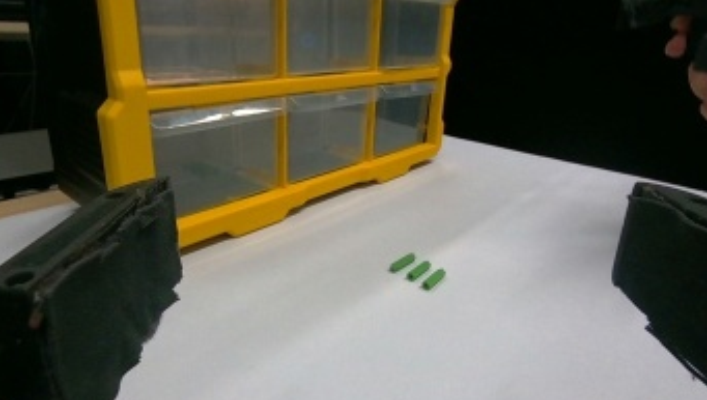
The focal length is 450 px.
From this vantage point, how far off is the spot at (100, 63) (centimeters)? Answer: 27.6 centimeters
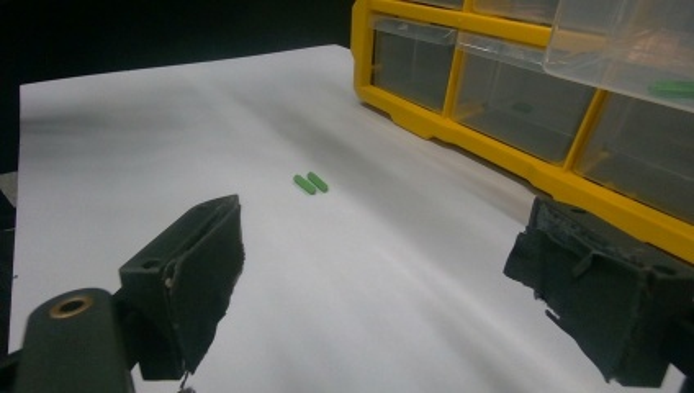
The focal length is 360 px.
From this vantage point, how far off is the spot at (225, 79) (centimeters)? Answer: 51.6 centimeters
